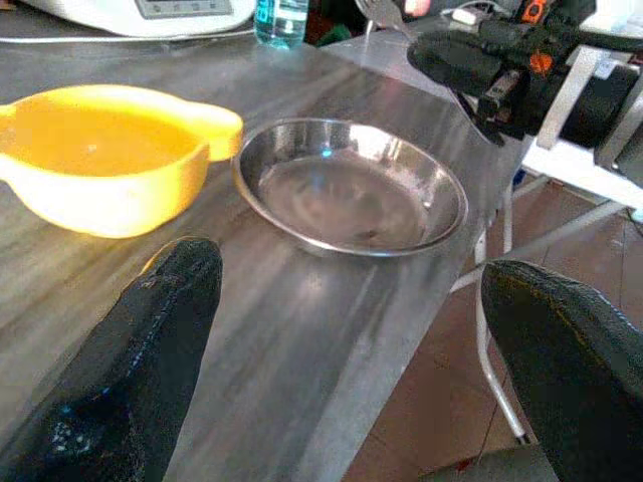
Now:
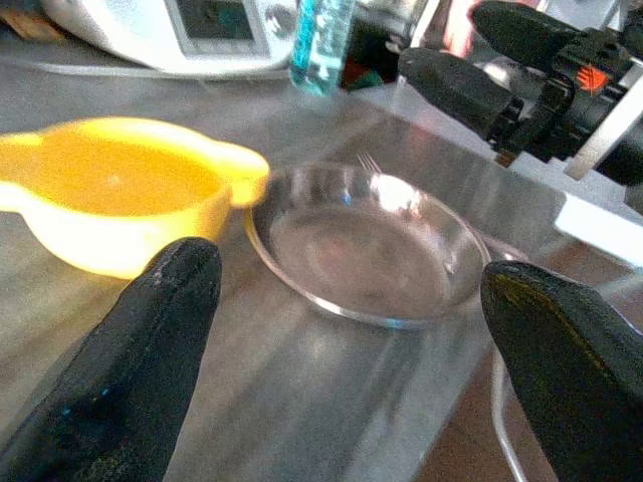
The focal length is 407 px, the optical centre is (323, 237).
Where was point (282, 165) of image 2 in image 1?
[257, 120]
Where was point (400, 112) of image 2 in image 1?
[369, 65]
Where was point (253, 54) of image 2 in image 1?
[216, 13]
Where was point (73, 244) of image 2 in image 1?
[63, 206]
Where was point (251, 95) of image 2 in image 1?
[218, 56]
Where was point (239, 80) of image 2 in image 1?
[204, 40]
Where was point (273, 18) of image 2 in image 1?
out of view
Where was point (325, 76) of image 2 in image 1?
[291, 33]
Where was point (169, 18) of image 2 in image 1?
out of view
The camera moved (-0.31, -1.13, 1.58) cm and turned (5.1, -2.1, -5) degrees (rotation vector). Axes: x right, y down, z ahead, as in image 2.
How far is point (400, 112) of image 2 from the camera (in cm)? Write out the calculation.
In image 1: (369, 65)
Lens distortion: small
Without the rotation = (369, 65) rotated by (-5.1, 2.1, 5) degrees = (395, 111)
Disparity in x = 395 − 400 = -5 px, too small to triangulate
Estimated depth ≈ 59.6 cm
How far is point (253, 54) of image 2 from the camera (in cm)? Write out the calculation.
In image 1: (216, 13)
Lens distortion: small
Without the rotation = (216, 13) rotated by (-5.1, 2.1, 5) degrees = (253, 52)
Disparity in y = 52 − 54 = -2 px, too small to triangulate
Estimated depth ≈ 50.8 cm
